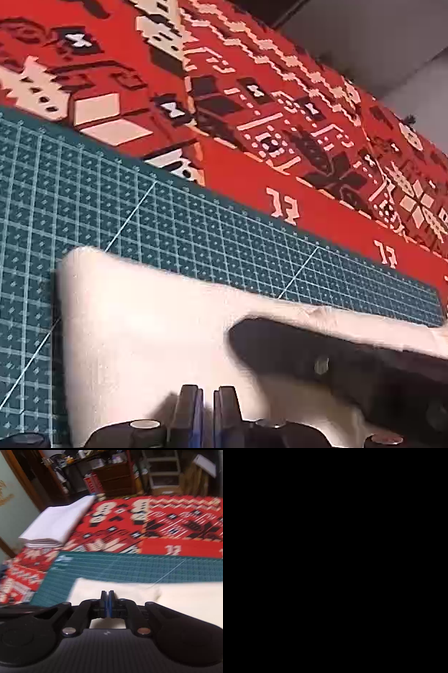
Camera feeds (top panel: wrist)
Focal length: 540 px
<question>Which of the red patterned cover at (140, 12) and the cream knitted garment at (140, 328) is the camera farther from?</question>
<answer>the red patterned cover</answer>
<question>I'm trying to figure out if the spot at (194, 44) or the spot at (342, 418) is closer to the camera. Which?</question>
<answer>the spot at (342, 418)</answer>
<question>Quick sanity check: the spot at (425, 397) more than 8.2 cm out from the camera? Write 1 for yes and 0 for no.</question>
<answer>1</answer>
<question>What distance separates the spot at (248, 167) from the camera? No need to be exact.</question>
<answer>33 cm</answer>
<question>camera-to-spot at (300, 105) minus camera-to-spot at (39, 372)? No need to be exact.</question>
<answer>28 cm</answer>
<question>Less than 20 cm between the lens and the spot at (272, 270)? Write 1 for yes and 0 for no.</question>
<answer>0</answer>
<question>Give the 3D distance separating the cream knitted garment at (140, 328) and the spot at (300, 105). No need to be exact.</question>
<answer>31 cm</answer>
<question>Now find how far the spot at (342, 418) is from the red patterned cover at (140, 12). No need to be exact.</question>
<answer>29 cm</answer>
